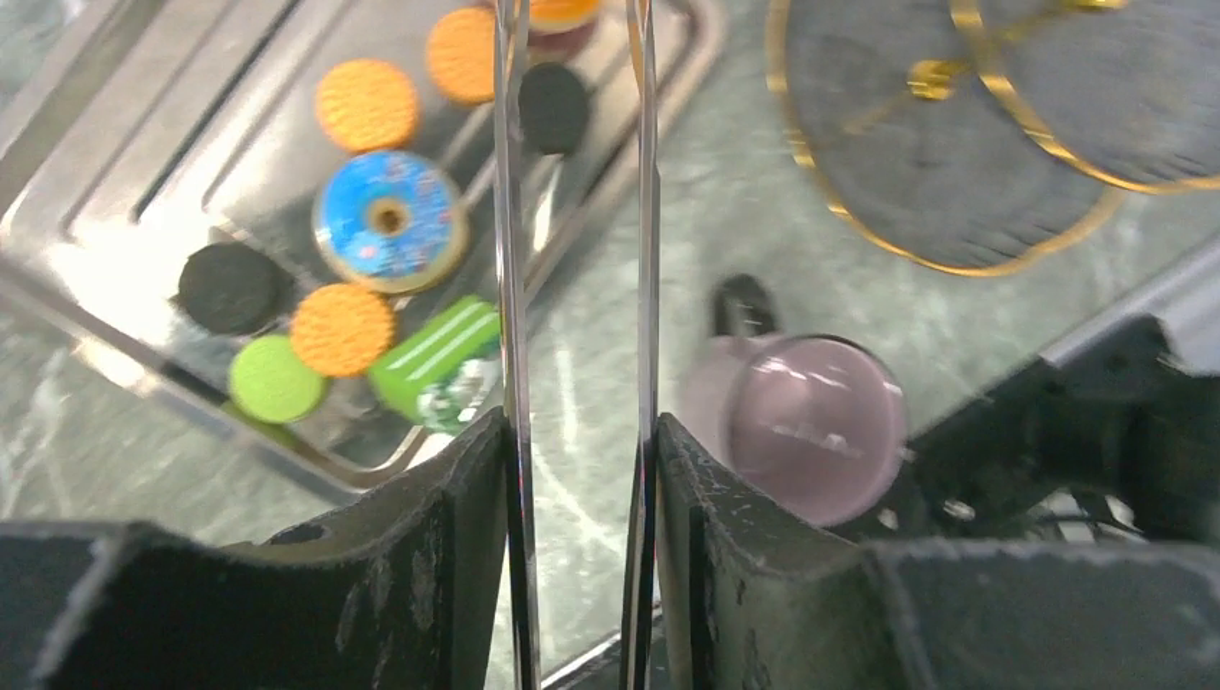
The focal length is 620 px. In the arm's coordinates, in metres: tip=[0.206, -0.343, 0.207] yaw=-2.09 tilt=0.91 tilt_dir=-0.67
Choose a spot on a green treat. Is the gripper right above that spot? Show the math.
Green treat: at (433, 377)
Spot straight below the gripper: (528, 383)
Offset right in the image ~ -0.048 m
Offset up in the image ~ 0.005 m
Image right, in the arm's axes = (cos(yaw), sin(yaw)) = (cos(-2.09), sin(-2.09)) = (-0.496, -0.868)
Image up, in the arm's axes = (-sin(yaw), cos(yaw)) = (0.868, -0.496)
Move = offset right * image right + offset up * image up = -0.048 * (-0.496, -0.868) + 0.005 * (0.868, -0.496) = (0.028, 0.039) m
Target = tip + move = (0.206, -0.343) + (0.028, 0.039) = (0.234, -0.304) m
Distance to move = sqrt(0.028**2 + 0.039**2) = 0.048 m
Lined up (within 0.02 m)? 0.048 >= 0.02, so no
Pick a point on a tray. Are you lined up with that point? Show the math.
Tray: at (167, 151)
Spot straight below the gripper: (528, 383)
Offset right in the image ~ -0.183 m
Offset up in the image ~ 0.117 m
Image right, in the arm's axes = (cos(yaw), sin(yaw)) = (cos(-2.09), sin(-2.09)) = (-0.496, -0.868)
Image up, in the arm's axes = (-sin(yaw), cos(yaw)) = (0.868, -0.496)
Move = offset right * image right + offset up * image up = -0.183 * (-0.496, -0.868) + 0.117 * (0.868, -0.496) = (0.192, 0.101) m
Target = tip + move = (0.206, -0.343) + (0.192, 0.101) = (0.398, -0.242) m
Distance to move = sqrt(0.192**2 + 0.101**2) = 0.217 m
Lined up (within 0.02 m)? 0.217 >= 0.02, so no
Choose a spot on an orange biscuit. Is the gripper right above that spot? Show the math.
Orange biscuit: at (366, 99)
Spot straight below the gripper: (528, 383)
Offset right in the image ~ -0.085 m
Offset up in the image ~ 0.145 m
Image right, in the arm's axes = (cos(yaw), sin(yaw)) = (cos(-2.09), sin(-2.09)) = (-0.496, -0.868)
Image up, in the arm's axes = (-sin(yaw), cos(yaw)) = (0.868, -0.496)
Move = offset right * image right + offset up * image up = -0.085 * (-0.496, -0.868) + 0.145 * (0.868, -0.496) = (0.168, 0.002) m
Target = tip + move = (0.206, -0.343) + (0.168, 0.002) = (0.374, -0.341) m
Distance to move = sqrt(0.168**2 + 0.002**2) = 0.168 m
Lined up (within 0.02 m)? 0.168 >= 0.02, so no
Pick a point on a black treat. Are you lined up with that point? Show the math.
Black treat: at (553, 99)
Spot straight below the gripper: (528, 383)
Offset right in the image ~ 0.010 m
Offset up in the image ~ 0.152 m
Image right, in the arm's axes = (cos(yaw), sin(yaw)) = (cos(-2.09), sin(-2.09)) = (-0.496, -0.868)
Image up, in the arm's axes = (-sin(yaw), cos(yaw)) = (0.868, -0.496)
Move = offset right * image right + offset up * image up = 0.010 * (-0.496, -0.868) + 0.152 * (0.868, -0.496) = (0.127, -0.084) m
Target = tip + move = (0.206, -0.343) + (0.127, -0.084) = (0.333, -0.427) m
Distance to move = sqrt(0.127**2 + (-0.084)**2) = 0.152 m
Lined up (within 0.02 m)? 0.152 >= 0.02, so no
